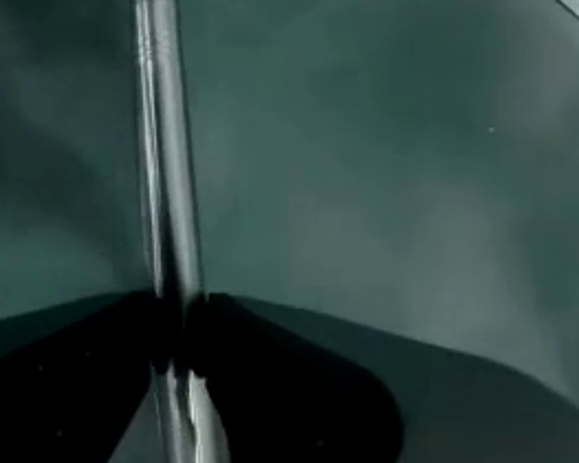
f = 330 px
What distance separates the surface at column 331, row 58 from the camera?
23.1 cm
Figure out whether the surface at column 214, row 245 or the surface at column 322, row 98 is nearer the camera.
the surface at column 214, row 245
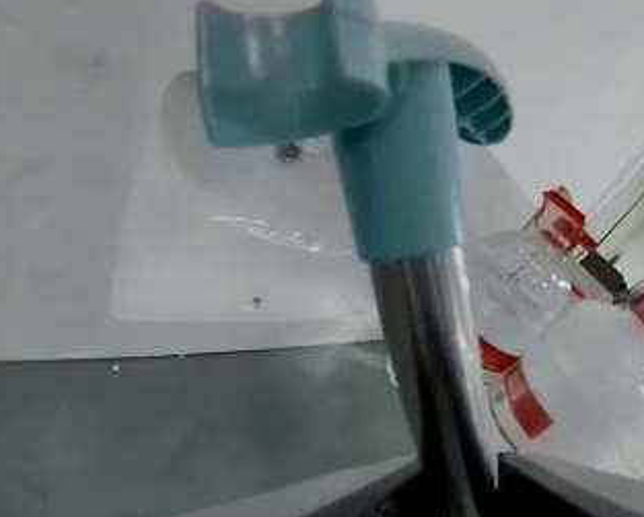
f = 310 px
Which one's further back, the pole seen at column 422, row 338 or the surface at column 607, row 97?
the surface at column 607, row 97
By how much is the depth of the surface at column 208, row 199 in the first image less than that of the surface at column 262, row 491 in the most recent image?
19.9 cm
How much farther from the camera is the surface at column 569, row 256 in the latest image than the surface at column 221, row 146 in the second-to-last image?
27.2 cm
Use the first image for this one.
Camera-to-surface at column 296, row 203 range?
20.3 cm
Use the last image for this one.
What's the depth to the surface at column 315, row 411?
53.5 cm
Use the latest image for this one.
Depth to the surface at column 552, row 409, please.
36.7 cm
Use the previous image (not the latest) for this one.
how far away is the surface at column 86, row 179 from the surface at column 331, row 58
19.3 cm
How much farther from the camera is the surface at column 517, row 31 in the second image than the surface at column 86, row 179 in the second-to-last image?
33.6 cm
